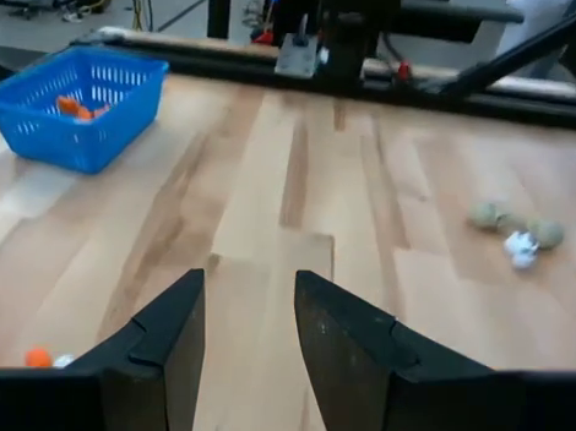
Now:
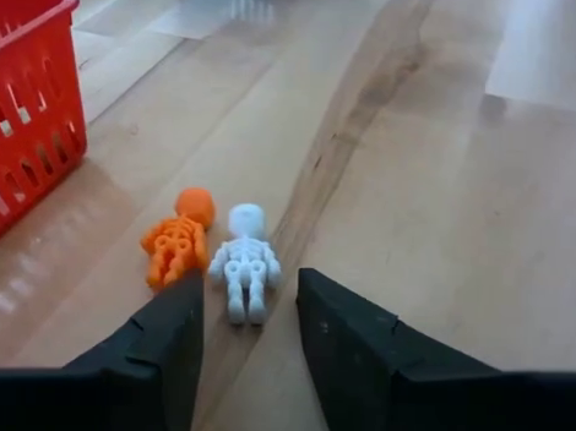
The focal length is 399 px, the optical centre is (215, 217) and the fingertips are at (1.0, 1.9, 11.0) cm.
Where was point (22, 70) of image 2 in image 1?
out of view
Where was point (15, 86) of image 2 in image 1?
out of view
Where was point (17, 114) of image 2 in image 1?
out of view
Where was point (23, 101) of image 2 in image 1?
out of view
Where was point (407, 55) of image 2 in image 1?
[172, 226]
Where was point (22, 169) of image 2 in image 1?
out of view
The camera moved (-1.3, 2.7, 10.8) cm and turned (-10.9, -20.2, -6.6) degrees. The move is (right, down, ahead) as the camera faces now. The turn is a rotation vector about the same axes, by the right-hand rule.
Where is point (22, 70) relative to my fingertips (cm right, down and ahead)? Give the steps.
Same point in image 1: out of view, so can't triangulate
Depth ≈ 11.4 cm
Right of the camera = (x - centre x) · depth / focal length = (22 - 215) · 11.4 / 399 = -5.5 cm
Down from the camera = (y - centre y) · depth / focal length = (70 - 217) · 11.4 / 399 = -4.2 cm
Offset = (right, down, depth) - fingertips = (-5.5, -4.2, 11.4) - (1.0, 1.9, 11.0) = (-6.5, -6.1, 0.4) cm
Would the fingertips close on that exact spot? no
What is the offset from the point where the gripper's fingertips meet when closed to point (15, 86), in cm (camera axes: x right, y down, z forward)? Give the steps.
Same point in image 1: out of view, so can't triangulate
Depth ≈ 11.4 cm
Right of the camera = (x - centre x) · depth / focal length = (15 - 215) · 11.4 / 399 = -5.7 cm
Down from the camera = (y - centre y) · depth / focal length = (86 - 217) · 11.4 / 399 = -3.7 cm
Offset = (right, down, depth) - fingertips = (-5.7, -3.7, 11.4) - (1.0, 1.9, 11.0) = (-6.7, -5.6, 0.4) cm
Would the fingertips close on that exact spot? no
